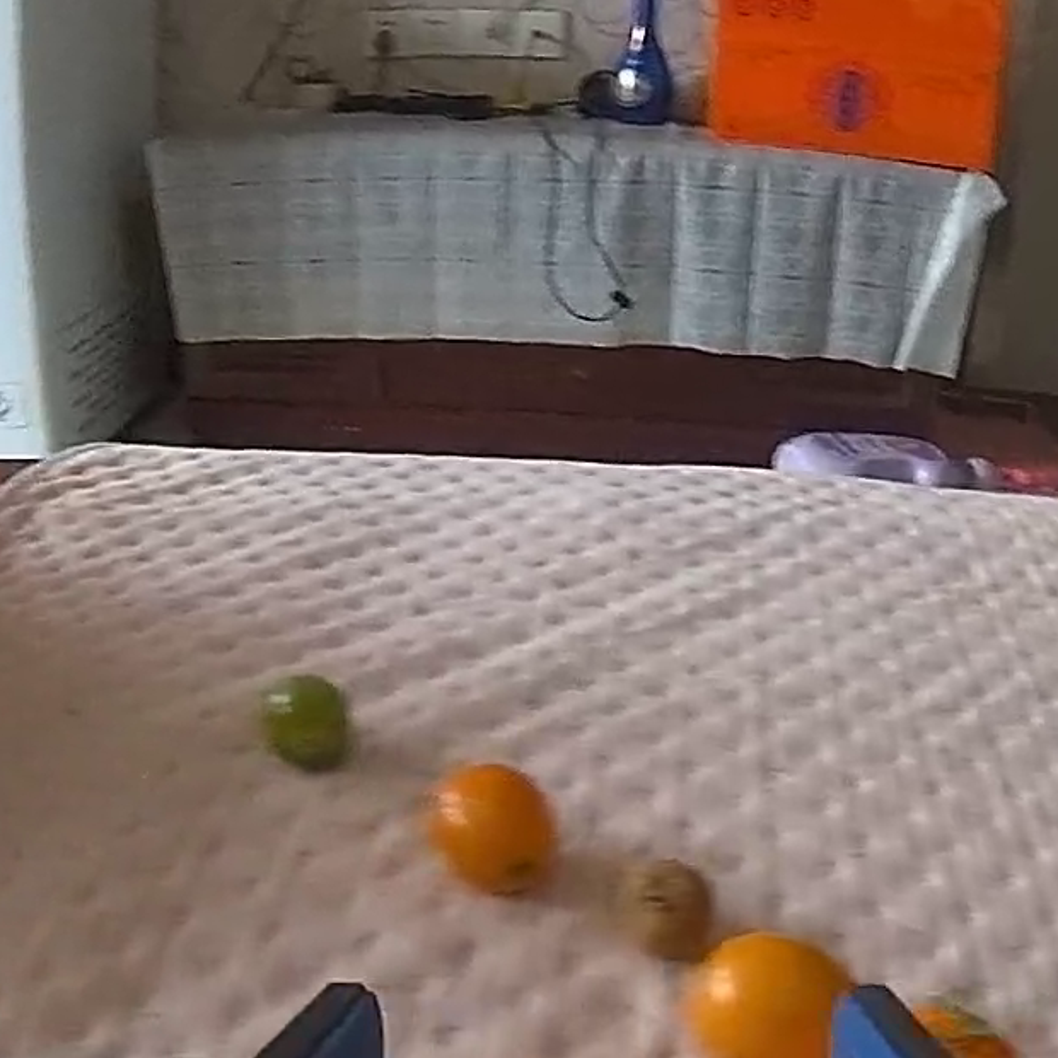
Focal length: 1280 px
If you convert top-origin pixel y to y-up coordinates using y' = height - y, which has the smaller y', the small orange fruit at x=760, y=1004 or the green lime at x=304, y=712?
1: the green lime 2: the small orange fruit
2
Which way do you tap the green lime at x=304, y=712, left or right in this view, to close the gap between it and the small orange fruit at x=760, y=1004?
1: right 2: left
1
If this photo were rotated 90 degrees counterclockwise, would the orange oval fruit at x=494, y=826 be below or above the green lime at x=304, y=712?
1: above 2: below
1
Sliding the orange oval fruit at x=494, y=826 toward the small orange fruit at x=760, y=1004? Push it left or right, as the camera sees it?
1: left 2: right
2
